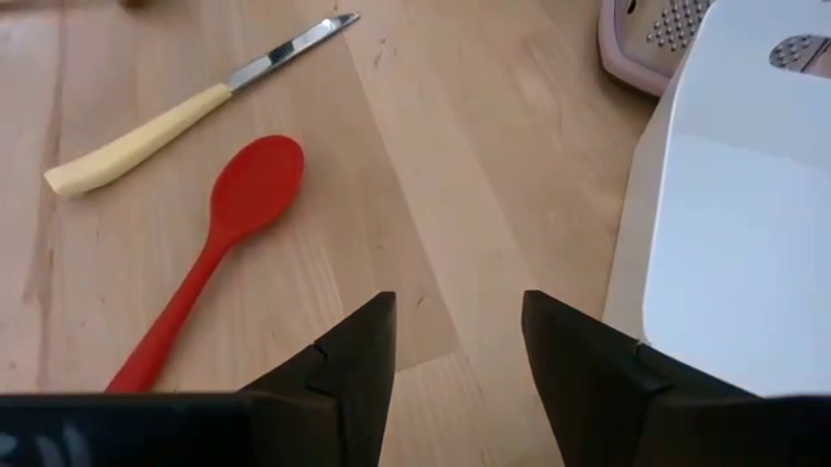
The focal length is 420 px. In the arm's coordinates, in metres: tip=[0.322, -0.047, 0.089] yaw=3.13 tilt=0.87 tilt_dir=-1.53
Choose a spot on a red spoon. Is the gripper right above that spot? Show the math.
Red spoon: at (222, 247)
Spot straight below the gripper: (456, 375)
Gap right in the image ≈ -0.114 m
Gap up in the image ≈ 0.059 m
Image right, in the arm's axes = (cos(yaw), sin(yaw)) = (cos(3.13), sin(3.13)) = (-1.000, 0.012)
Image up, in the arm's axes = (-sin(yaw), cos(yaw)) = (-0.012, -1.000)
Move = gap right × image right + gap up × image up = -0.114 × (-1.000, 0.012) + 0.059 × (-0.012, -1.000) = (0.113, -0.060) m
Goal = tip + move = (0.322, -0.047) + (0.113, -0.060) = (0.435, -0.107) m
Distance to move = √(0.113² + (-0.060)²) = 0.128 m
Lined up (within 0.02 m)? 0.128 ≥ 0.02, so no
